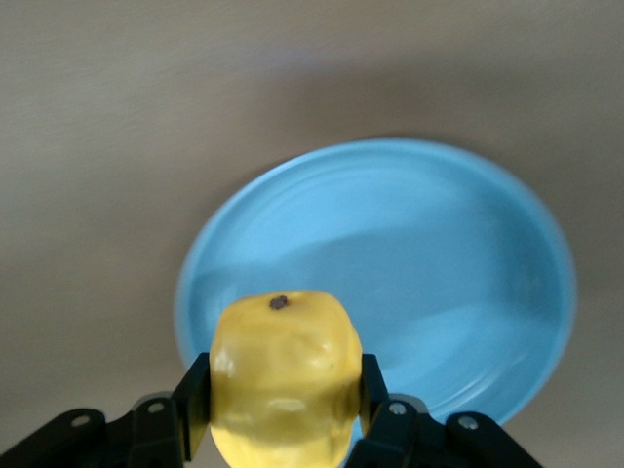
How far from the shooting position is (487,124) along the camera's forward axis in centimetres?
17.6

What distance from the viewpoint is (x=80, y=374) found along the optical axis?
0.236 m

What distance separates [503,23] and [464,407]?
20.0cm

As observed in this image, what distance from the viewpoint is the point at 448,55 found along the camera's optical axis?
0.166 meters

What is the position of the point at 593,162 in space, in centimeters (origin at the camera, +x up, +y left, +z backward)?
(3.5, -13.5, -18.1)

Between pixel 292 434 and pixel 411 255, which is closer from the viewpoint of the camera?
pixel 292 434

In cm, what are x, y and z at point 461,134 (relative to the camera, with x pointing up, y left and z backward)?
(4.8, -7.0, -17.8)

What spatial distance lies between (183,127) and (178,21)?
0.147 ft

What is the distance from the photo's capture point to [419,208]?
18.1 cm

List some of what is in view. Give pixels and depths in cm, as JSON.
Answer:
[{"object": "potato", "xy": [285, 375], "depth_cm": 12.2}, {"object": "light-blue plate", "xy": [420, 292], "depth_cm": 19.7}]

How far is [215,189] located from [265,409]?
0.110 m

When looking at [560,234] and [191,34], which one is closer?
[191,34]

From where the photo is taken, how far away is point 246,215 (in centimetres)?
18.2

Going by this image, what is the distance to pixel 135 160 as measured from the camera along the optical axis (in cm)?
18.6

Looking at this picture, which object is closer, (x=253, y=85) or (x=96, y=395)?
(x=253, y=85)

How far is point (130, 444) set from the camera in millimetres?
100

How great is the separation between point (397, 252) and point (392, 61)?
8.9 cm

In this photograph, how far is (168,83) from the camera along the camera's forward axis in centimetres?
17.3
